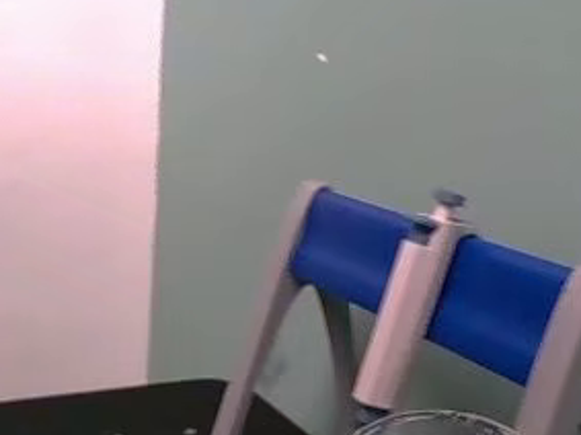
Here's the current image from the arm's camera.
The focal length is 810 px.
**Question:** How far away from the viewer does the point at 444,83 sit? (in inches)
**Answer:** 25 inches

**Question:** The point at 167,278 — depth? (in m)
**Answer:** 1.13 metres

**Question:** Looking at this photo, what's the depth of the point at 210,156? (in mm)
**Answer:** 1001 millimetres

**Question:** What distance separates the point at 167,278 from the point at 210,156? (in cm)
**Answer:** 22 centimetres

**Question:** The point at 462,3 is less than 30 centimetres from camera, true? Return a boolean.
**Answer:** False

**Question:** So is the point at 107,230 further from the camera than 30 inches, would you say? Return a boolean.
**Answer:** True

